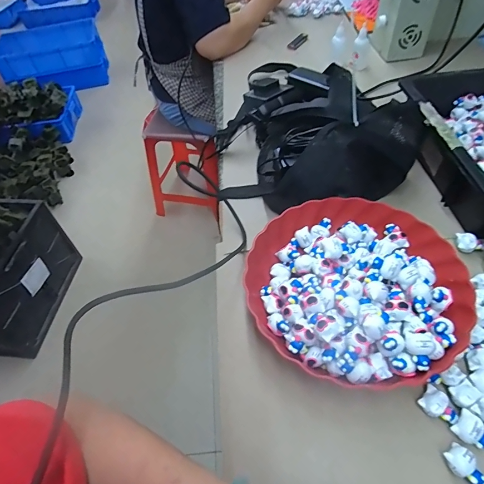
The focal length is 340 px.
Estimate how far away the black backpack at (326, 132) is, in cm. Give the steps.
Edge pixels: (217, 136), (424, 134)
Physical size: about 34.0 cm
Apparent size = sqrt((424 - 217)^2 + (136 - 134)^2) = 207 px
Depth = focal length * physical size / apparent size = 340 * 34.0 / 207 = 55.8 cm
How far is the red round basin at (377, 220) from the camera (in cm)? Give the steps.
Edge pixels: (245, 295), (475, 295)
Physical size: about 26.3 cm
Apparent size = 475 - 245 = 230 px
Depth = focal length * physical size / apparent size = 340 * 26.3 / 230 = 38.9 cm
